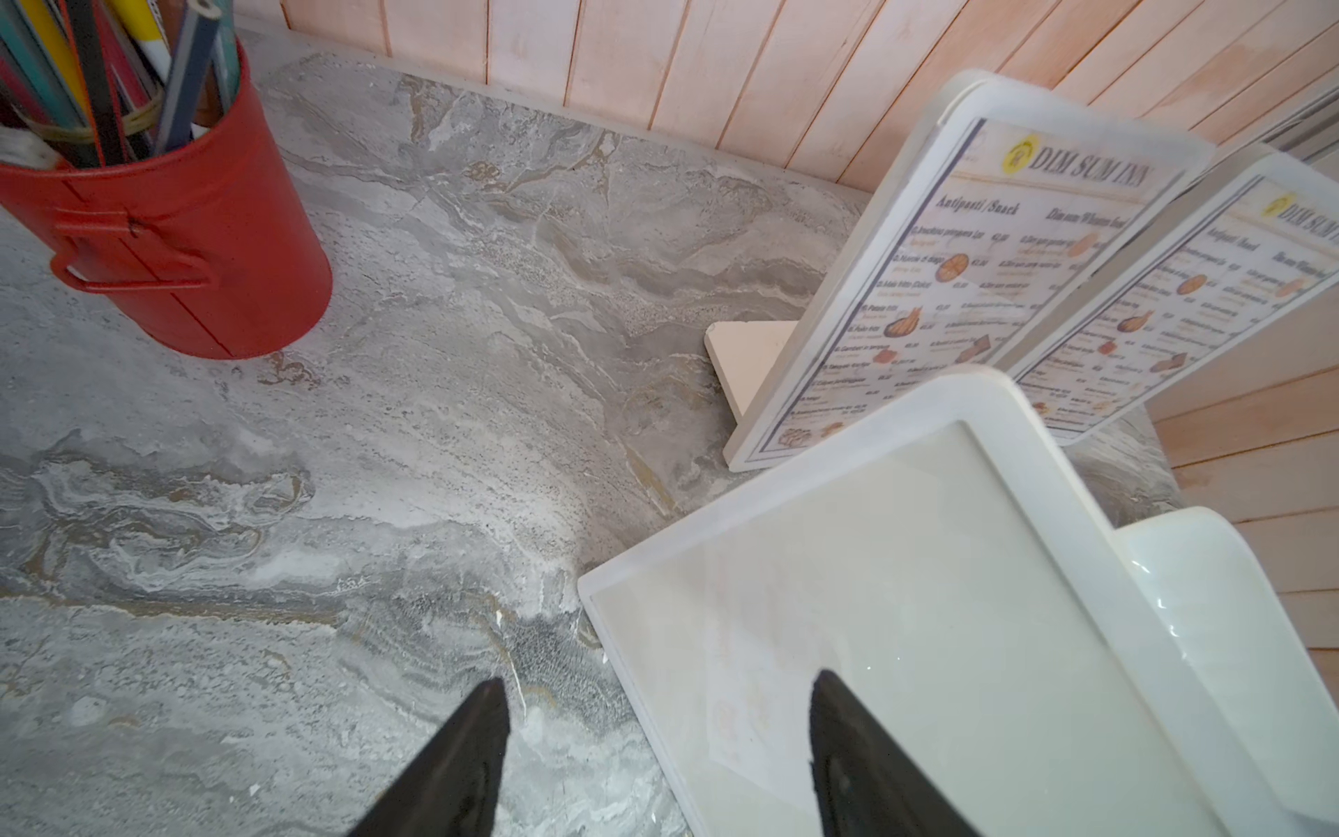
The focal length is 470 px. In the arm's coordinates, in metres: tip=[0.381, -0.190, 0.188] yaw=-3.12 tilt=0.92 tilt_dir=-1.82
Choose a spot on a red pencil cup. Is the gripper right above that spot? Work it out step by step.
Red pencil cup: at (183, 234)
Spot straight below the gripper: (550, 662)
Error right in the picture ≈ -0.159 m
Error up in the picture ≈ 0.143 m
Picture right, in the arm's axes = (cos(yaw), sin(yaw)) = (cos(-3.12), sin(-3.12)) = (-1.000, -0.022)
Picture up, in the arm's axes = (-sin(yaw), cos(yaw)) = (0.022, -1.000)
Move = error right · picture right + error up · picture up = -0.159 · (-1.000, -0.022) + 0.143 · (0.022, -1.000) = (0.162, -0.140) m
New position = tip + move = (0.381, -0.190) + (0.162, -0.140) = (0.543, -0.330) m
Length of the move = √(0.162² + (-0.140)²) = 0.214 m
Lined up (within 0.02 m)? 0.214 ≥ 0.02, so no
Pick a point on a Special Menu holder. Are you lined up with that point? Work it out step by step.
Special Menu holder: at (1020, 187)
Spot straight below the gripper: (550, 662)
Error right in the picture ≈ 0.151 m
Error up in the picture ≈ 0.167 m
Picture right, in the arm's axes = (cos(yaw), sin(yaw)) = (cos(-3.12), sin(-3.12)) = (-1.000, -0.022)
Picture up, in the arm's axes = (-sin(yaw), cos(yaw)) = (0.022, -1.000)
Move = error right · picture right + error up · picture up = 0.151 · (-1.000, -0.022) + 0.167 · (0.022, -1.000) = (-0.147, -0.170) m
New position = tip + move = (0.381, -0.190) + (-0.147, -0.170) = (0.234, -0.360) m
Length of the move = √((-0.147)² + (-0.170)²) = 0.225 m
Lined up (within 0.02 m)? 0.225 ≥ 0.02, so no
